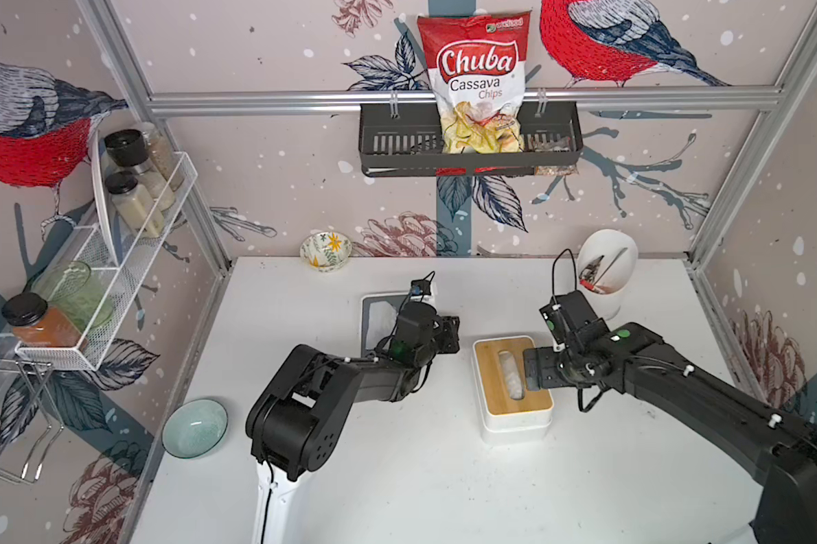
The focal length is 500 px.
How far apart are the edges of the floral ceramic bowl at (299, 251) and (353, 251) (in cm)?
12.9
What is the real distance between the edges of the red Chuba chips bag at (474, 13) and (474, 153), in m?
0.216
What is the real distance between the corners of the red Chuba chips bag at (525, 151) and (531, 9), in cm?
22.1
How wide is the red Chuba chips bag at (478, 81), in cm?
16.1
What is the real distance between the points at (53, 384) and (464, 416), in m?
0.671
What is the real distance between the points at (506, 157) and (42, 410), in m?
0.840
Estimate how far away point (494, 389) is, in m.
0.882
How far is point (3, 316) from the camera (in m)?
0.591
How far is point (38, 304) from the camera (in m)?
0.603
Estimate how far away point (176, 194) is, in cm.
88.6
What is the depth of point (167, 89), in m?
0.927
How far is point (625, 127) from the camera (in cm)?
102.2
